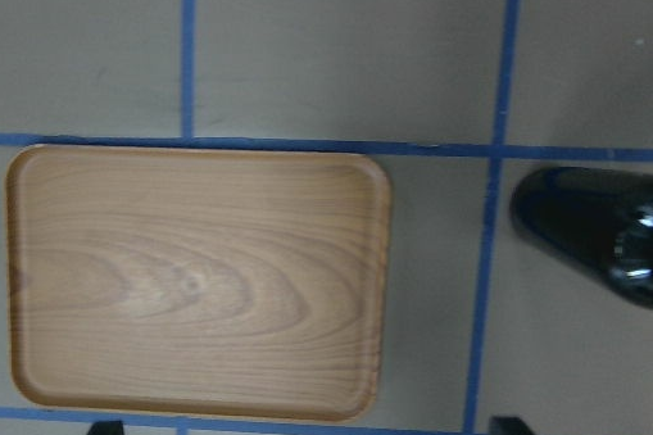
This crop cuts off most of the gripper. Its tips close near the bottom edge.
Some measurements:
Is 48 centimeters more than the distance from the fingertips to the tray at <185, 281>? yes
